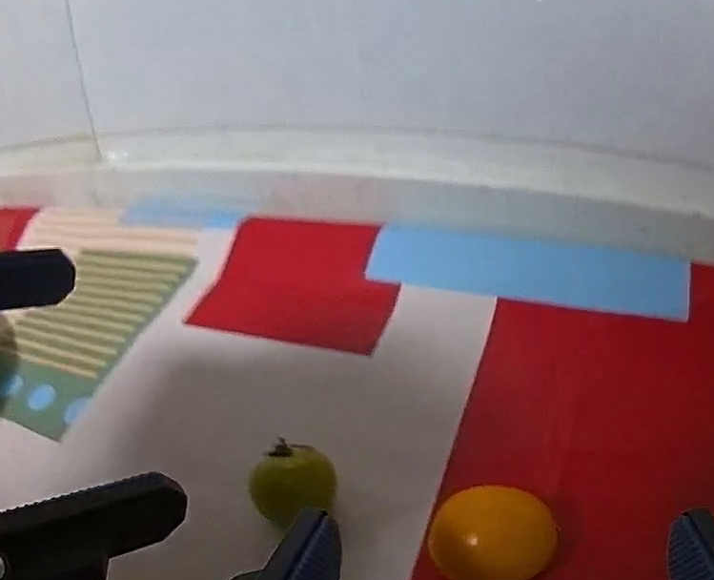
closer one (the orange fruit at (492, 537), the green fruit at (294, 483)): The orange fruit
camera depth of the point at (658, 227): 10.1 inches
viewer distance to the patterned mat at (687, 368): 8.3 inches
the point at (4, 414) depth (from camera): 10.1 inches
estimated 3D distance, the green fruit at (294, 483) to the point at (360, 78): 8.1 inches
